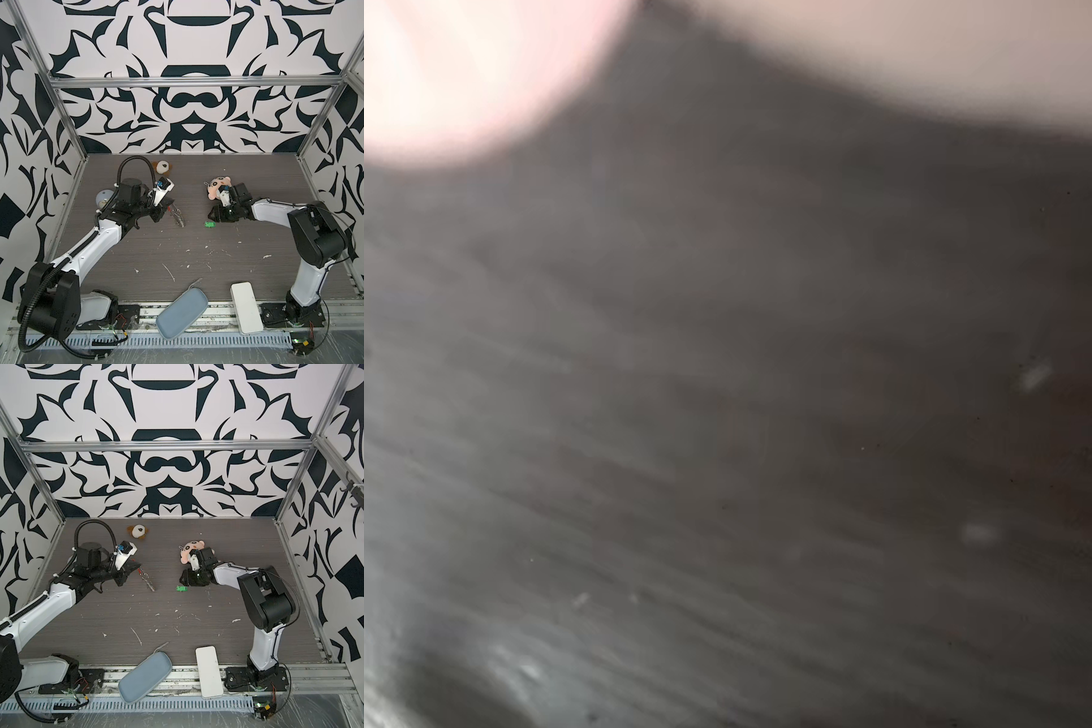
> What's the camera's distance to pixel 660,557 in millimetres? Digits only.
100
> What's the spatial distance between pixel 660,557 and pixel 851,619 in millimetres? Digits only.
19
> Work out how far pixel 452,656 is from the camera's viewpoint. Give it in millimetres. Digits only.
104
> please estimate depth for pixel 518,490
Give it in millimetres. Digits only.
102
> Guess how far pixel 760,322 is from the lens. Give it in millimetres. Digits only.
98
> Quick one: depth of pixel 666,317 in millimetres? Digits only.
99
> If you stretched a string from pixel 666,317 straight to pixel 518,490, how long would it be in millimetres? Digits only.
26
> Depth to pixel 851,619, please. Give it in millimetres. Digits only.
98
